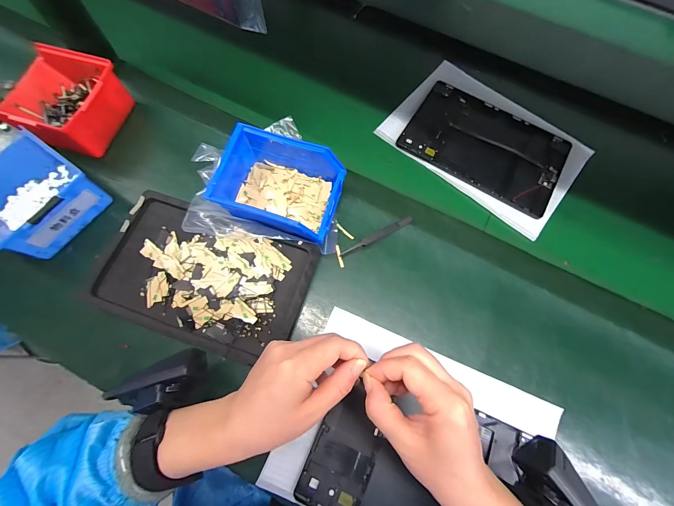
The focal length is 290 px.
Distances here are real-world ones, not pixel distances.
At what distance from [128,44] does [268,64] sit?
1.080 feet

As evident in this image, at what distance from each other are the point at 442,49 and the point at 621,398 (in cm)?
82.2

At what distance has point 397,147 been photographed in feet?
1.484

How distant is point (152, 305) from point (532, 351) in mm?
473

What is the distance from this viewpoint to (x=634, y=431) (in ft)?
1.073

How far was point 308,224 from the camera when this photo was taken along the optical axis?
381 mm

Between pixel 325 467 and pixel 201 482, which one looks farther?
pixel 201 482

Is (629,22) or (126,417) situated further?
(629,22)

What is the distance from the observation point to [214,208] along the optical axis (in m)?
0.367

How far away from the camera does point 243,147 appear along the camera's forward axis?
1.215 ft

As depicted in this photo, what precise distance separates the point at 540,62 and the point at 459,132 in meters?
0.293

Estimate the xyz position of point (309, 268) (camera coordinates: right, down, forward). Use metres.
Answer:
(-0.034, 0.019, 0.357)

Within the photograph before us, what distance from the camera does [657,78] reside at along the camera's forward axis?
0.521 m

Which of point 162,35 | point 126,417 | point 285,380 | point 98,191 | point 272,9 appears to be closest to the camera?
point 285,380

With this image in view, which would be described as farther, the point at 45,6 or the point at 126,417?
the point at 45,6

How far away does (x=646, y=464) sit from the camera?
318mm

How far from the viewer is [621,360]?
0.348 m

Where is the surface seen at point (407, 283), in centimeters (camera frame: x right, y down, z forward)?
(9.1, 3.9, 37.0)

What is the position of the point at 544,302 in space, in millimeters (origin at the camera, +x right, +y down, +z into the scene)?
(267, 64, 369)

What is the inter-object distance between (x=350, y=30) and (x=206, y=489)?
3.590 ft

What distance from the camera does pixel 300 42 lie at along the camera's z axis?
2.812 ft

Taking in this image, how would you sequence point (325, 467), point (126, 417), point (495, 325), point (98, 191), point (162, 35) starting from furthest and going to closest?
point (162, 35)
point (98, 191)
point (495, 325)
point (325, 467)
point (126, 417)

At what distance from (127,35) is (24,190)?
338 mm
